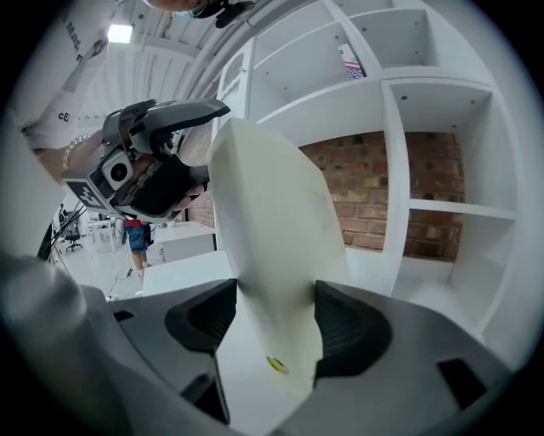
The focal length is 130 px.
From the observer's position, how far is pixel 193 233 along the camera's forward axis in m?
1.093

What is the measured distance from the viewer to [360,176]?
434 mm

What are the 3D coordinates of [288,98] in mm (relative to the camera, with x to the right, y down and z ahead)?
(73, -609, 513)

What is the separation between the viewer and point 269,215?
82 millimetres

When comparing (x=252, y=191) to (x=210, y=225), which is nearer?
(x=252, y=191)

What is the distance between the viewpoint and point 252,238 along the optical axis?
74mm

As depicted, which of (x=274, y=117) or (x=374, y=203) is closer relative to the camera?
(x=274, y=117)

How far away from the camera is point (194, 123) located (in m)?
0.084

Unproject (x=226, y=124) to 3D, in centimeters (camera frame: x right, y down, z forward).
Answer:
(-3.7, -7.2, 8.3)

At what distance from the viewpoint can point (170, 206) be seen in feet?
0.368

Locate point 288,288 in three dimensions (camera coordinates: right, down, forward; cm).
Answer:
(0.9, 4.6, 7.8)

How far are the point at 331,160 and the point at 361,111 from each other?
260 mm

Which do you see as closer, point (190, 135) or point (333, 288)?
point (333, 288)

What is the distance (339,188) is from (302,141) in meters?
0.248

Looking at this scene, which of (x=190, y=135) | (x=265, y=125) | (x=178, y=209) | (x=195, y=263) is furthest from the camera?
(x=190, y=135)

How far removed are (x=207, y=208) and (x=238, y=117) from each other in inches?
50.58

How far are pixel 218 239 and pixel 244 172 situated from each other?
2.095 ft

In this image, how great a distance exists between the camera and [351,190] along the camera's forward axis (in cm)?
46.5

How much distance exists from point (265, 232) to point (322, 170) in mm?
556

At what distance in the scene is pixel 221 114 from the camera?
0.085 m

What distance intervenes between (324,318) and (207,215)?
1.653m

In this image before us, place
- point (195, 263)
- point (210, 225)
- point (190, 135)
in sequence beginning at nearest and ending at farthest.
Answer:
1. point (195, 263)
2. point (210, 225)
3. point (190, 135)

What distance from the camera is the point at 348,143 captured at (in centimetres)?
44.5
